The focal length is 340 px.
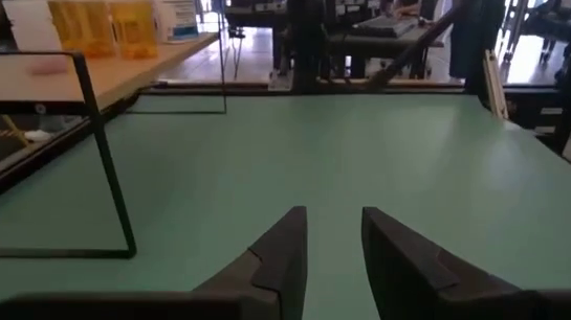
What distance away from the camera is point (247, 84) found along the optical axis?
78.7cm

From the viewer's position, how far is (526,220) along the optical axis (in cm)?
34.7

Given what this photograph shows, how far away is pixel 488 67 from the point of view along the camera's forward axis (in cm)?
65.7

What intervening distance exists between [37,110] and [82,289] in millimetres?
149

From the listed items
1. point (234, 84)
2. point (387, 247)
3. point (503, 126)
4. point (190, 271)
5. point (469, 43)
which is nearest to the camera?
point (387, 247)

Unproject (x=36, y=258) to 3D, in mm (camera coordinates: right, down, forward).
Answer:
(-232, 92, 326)

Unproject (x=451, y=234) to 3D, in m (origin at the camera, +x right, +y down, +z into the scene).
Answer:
(0.169, 0.076, 0.334)

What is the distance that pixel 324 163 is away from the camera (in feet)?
1.55

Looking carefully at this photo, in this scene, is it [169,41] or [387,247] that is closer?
[387,247]

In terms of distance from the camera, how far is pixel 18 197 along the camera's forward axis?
0.42m

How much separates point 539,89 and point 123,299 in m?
0.89

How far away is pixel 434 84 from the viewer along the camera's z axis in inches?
29.30

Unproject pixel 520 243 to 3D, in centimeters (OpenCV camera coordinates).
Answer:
(23.1, 8.2, 31.8)

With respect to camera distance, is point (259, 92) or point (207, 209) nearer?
point (207, 209)

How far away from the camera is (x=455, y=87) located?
28.90 inches

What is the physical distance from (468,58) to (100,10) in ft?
2.18

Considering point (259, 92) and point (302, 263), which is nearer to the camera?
point (302, 263)

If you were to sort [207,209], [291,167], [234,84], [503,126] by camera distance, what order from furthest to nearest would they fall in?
[234,84] > [503,126] > [291,167] > [207,209]

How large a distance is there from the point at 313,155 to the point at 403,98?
1.091 feet

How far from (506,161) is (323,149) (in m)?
0.26

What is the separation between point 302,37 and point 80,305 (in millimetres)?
701

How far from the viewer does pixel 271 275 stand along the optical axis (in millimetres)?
63

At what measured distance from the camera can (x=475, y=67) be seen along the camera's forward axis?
27.15 inches
